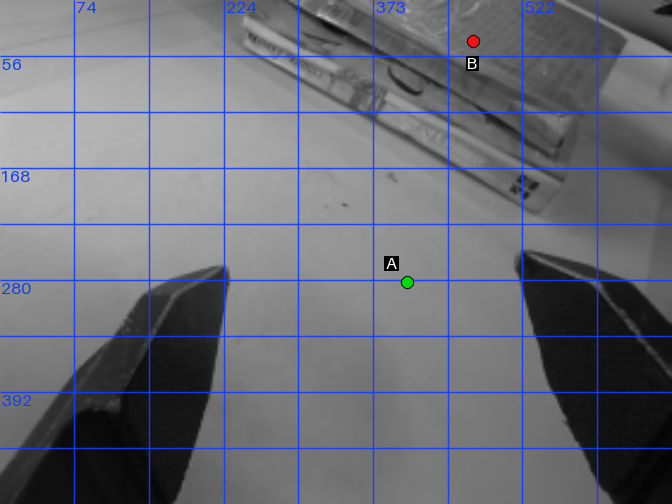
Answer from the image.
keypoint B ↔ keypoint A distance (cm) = 16.1
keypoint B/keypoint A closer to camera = keypoint A
